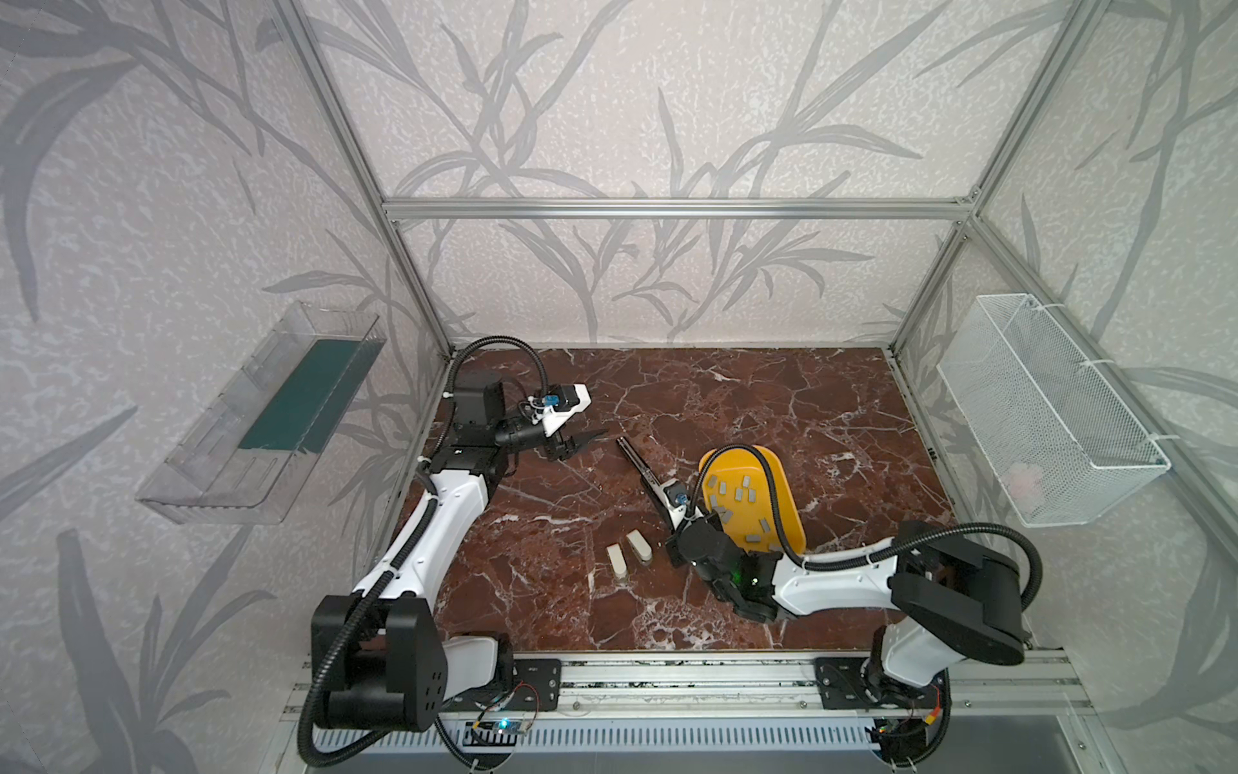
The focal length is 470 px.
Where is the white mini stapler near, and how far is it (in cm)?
(615, 552), 86.6 cm
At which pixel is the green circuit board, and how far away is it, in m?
(478, 734), 0.742 m
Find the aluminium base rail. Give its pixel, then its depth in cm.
(591, 686), 76.8 cm
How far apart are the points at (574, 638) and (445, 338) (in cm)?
80.5
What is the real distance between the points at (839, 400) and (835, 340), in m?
0.228
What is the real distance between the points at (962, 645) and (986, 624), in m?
0.043
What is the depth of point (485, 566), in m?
0.880
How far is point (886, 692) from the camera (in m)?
0.645
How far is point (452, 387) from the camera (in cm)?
62.0
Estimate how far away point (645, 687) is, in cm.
76.8
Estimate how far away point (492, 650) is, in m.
0.643
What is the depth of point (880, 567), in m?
0.497
